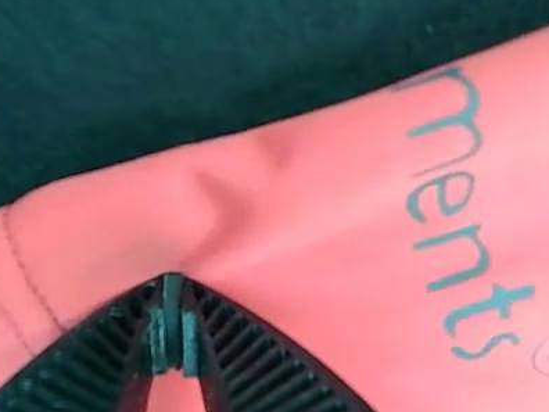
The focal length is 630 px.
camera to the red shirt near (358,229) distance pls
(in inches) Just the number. 4.9
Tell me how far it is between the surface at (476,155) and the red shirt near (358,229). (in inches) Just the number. 1.0
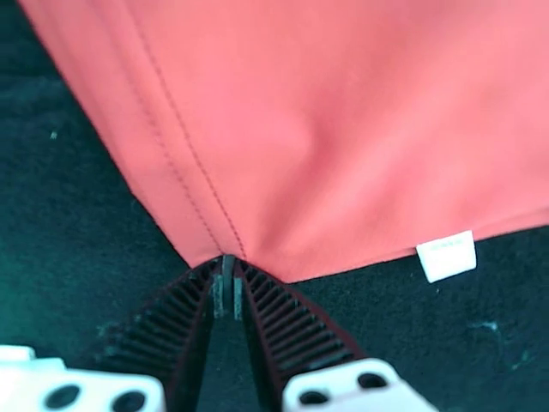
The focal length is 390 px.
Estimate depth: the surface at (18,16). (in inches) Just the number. 4.0
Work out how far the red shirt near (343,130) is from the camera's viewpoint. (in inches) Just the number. 4.6
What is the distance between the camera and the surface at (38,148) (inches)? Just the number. 4.5
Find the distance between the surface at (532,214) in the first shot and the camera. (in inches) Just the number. 5.1
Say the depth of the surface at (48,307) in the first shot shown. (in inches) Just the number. 4.7
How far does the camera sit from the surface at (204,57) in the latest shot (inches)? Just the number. 4.2
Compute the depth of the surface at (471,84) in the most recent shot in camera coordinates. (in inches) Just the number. 4.6
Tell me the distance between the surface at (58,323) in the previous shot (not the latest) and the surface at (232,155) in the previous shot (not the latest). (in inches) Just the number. 1.8
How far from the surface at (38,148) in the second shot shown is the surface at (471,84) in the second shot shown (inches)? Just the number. 5.0
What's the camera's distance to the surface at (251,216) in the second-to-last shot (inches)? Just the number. 4.7
